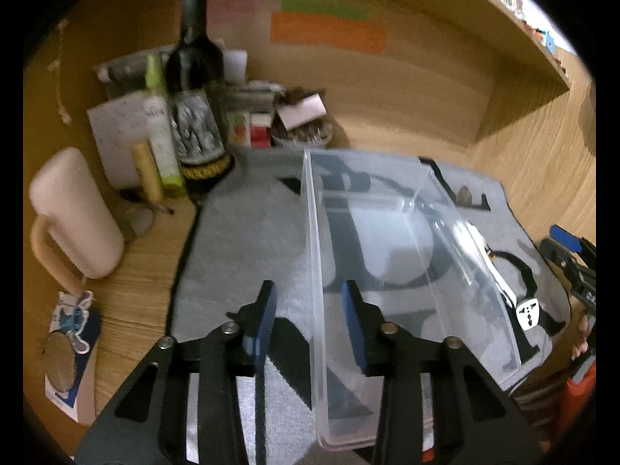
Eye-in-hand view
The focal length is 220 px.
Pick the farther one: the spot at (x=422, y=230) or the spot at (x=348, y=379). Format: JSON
{"value": "spot at (x=422, y=230)"}
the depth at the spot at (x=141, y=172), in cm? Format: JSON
{"value_cm": 23.5}
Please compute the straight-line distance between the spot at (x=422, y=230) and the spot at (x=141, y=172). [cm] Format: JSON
{"value_cm": 40.2}
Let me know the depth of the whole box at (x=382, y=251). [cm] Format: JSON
{"value_cm": 24.4}
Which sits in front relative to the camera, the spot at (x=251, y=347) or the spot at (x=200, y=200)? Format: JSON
{"value": "spot at (x=251, y=347)"}
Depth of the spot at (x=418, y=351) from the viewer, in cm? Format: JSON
{"value_cm": 6.3}
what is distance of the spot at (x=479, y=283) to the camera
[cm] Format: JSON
{"value_cm": 22.4}
